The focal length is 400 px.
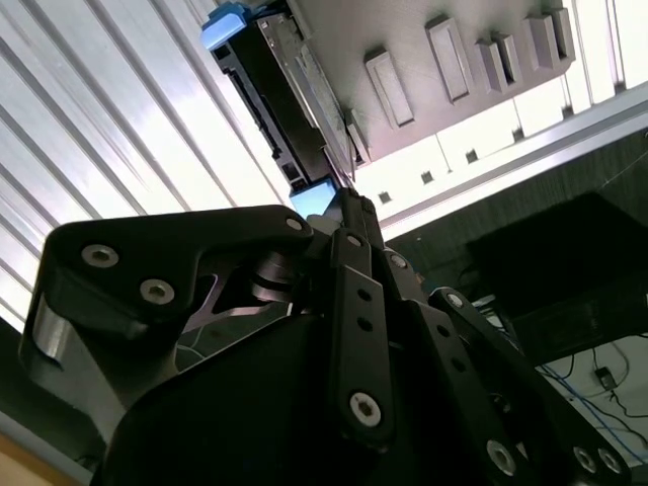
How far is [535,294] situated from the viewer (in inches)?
42.02

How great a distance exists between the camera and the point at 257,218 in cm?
10.8

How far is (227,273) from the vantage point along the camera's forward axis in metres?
0.100

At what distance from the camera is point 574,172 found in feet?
3.939

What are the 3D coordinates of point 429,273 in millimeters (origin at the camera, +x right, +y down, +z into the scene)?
(374, 115, 1405)

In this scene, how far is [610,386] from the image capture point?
1569mm

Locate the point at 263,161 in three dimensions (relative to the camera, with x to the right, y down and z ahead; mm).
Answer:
(-50, -67, 337)

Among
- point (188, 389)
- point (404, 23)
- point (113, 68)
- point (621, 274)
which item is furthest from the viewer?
point (621, 274)

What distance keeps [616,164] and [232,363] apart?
57.16 inches

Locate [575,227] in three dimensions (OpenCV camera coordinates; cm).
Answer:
(74.2, -4.0, 116.8)

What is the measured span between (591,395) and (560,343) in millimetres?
783

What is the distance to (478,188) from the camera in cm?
34.8

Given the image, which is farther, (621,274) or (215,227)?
(621,274)

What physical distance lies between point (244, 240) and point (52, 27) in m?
0.300

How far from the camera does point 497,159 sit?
336 mm

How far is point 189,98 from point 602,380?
1849mm

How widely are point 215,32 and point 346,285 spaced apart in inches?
4.24

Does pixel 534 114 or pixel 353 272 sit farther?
pixel 534 114

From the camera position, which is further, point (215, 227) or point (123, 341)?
point (215, 227)

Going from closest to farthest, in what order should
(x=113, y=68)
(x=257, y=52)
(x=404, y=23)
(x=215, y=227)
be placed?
(x=215, y=227) → (x=257, y=52) → (x=404, y=23) → (x=113, y=68)

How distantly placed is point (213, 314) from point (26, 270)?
0.386 metres

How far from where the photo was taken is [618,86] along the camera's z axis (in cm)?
30.5

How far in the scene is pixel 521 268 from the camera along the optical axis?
1169 mm
